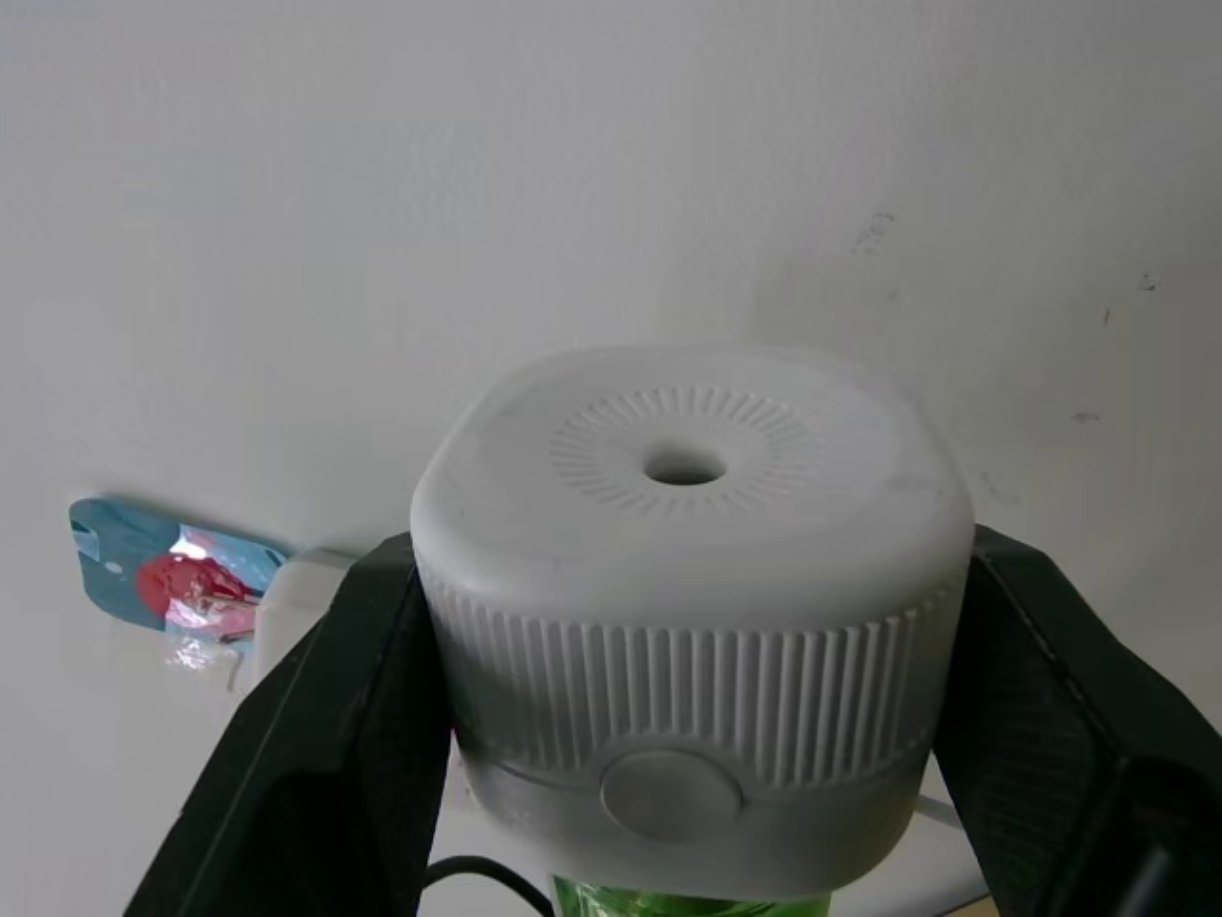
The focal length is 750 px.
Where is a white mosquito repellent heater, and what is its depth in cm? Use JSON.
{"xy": [694, 553], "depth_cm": 6.5}
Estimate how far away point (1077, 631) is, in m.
0.066
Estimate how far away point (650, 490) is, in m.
0.075
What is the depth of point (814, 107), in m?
0.147
